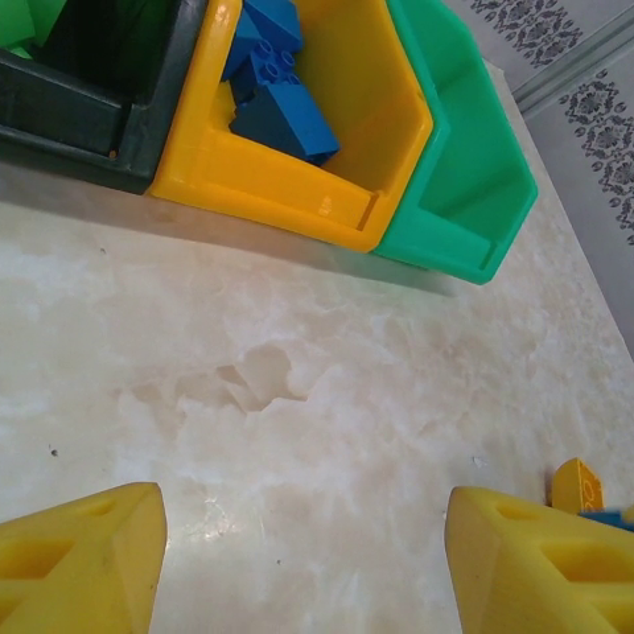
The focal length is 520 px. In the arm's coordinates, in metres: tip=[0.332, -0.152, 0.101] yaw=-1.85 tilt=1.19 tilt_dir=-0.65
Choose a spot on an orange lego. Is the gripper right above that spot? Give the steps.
Orange lego: at (577, 485)
Spot straight below the gripper: (98, 564)
Error right in the image ~ 0.288 m
Error up in the image ~ 0.073 m
Image right, in the arm's axes = (cos(yaw), sin(yaw)) = (cos(-1.85), sin(-1.85)) = (-0.276, -0.961)
Image up, in the arm's axes = (-sin(yaw), cos(yaw)) = (0.961, -0.276)
Move = error right * image right + error up * image up = 0.288 * (-0.276, -0.961) + 0.073 * (0.961, -0.276) = (-0.009, -0.297) m
New position = tip + move = (0.332, -0.152) + (-0.009, -0.297) = (0.323, -0.449) m
Length of the move = sqrt((-0.009)**2 + (-0.297)**2) = 0.297 m
Lined up (within 0.02 m)? 0.297 >= 0.02, so no
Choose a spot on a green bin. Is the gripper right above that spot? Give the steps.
Green bin: at (469, 198)
Spot straight below the gripper: (98, 564)
Error right in the image ~ 0.179 m
Error up in the image ~ 0.238 m
Image right, in the arm's axes = (cos(yaw), sin(yaw)) = (cos(-1.85), sin(-1.85)) = (-0.276, -0.961)
Image up, in the arm's axes = (-sin(yaw), cos(yaw)) = (0.961, -0.276)
Move = error right * image right + error up * image up = 0.179 * (-0.276, -0.961) + 0.238 * (0.961, -0.276) = (0.179, -0.238) m
New position = tip + move = (0.332, -0.152) + (0.179, -0.238) = (0.511, -0.390) m
Length of the move = sqrt(0.179**2 + (-0.238)**2) = 0.298 m
Lined up (within 0.02 m)? 0.298 >= 0.02, so no
